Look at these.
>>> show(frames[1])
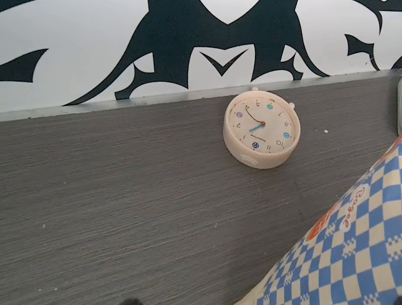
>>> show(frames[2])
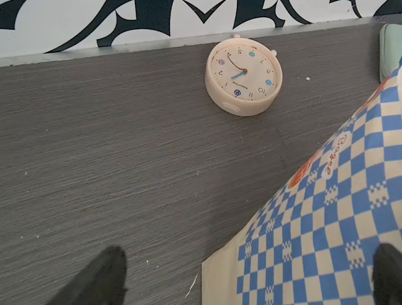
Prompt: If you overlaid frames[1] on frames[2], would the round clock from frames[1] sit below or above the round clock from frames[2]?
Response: Below.

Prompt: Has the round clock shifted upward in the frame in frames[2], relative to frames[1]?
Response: Yes.

